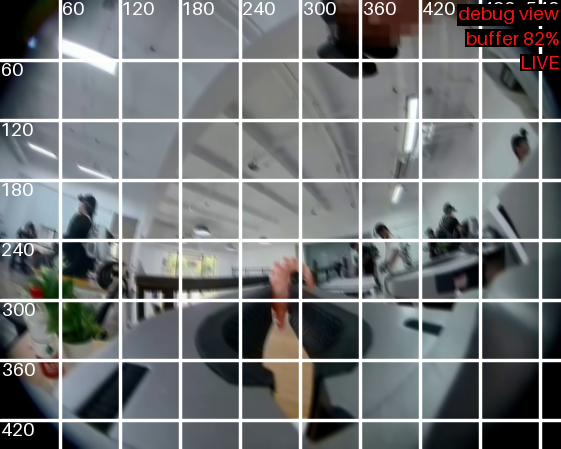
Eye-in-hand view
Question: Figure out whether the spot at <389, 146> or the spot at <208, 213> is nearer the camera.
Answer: The spot at <389, 146>

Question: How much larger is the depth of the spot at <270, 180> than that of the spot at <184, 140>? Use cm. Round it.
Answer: 305 centimetres

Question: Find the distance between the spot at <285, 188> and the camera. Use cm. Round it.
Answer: 442 centimetres

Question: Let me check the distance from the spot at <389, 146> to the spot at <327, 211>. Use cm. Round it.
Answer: 365 centimetres

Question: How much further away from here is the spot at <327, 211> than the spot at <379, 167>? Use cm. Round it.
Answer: 268 centimetres

